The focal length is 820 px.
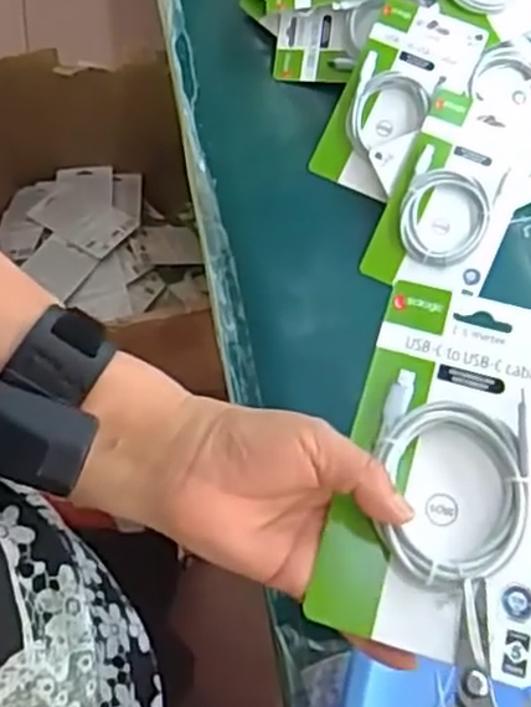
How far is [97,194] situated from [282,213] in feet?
2.75

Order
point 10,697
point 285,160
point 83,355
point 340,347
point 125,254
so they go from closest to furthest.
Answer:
point 10,697
point 83,355
point 340,347
point 285,160
point 125,254

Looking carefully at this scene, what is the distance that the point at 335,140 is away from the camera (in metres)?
0.76

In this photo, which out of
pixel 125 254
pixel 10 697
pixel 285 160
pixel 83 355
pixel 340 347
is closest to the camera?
pixel 10 697

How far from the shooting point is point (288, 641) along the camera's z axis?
59.0cm

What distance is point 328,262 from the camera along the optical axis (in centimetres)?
71.2

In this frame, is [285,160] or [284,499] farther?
[285,160]

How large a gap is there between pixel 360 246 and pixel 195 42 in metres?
0.30

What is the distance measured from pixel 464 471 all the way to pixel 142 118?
1140 mm

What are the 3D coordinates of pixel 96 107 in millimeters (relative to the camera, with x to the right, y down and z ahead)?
(-287, -416, 1369)

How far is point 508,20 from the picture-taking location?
0.73m

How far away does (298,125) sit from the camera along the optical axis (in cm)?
77.3

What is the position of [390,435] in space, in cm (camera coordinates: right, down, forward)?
(6.0, 3.9, 39.6)

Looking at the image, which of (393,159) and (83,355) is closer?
(83,355)

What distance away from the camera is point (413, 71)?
0.73 metres

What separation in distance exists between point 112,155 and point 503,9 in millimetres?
930

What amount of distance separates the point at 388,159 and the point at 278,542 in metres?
0.43

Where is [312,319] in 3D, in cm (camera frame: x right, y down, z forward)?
(4.0, -2.9, 69.7)

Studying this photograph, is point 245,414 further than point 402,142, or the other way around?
point 402,142

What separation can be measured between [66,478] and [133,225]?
1.17 meters

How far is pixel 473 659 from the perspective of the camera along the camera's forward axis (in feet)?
1.17

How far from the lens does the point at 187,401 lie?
37.8cm

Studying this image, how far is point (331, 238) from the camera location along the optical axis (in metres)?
0.72
